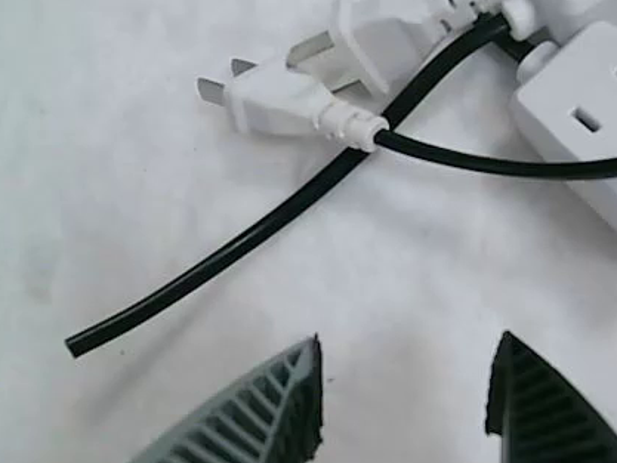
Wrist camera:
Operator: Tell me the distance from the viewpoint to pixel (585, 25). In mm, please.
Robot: 131
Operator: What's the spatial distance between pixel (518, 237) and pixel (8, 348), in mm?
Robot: 130
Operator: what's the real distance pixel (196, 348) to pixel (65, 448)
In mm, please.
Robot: 42
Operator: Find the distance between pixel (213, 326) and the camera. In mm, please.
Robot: 160
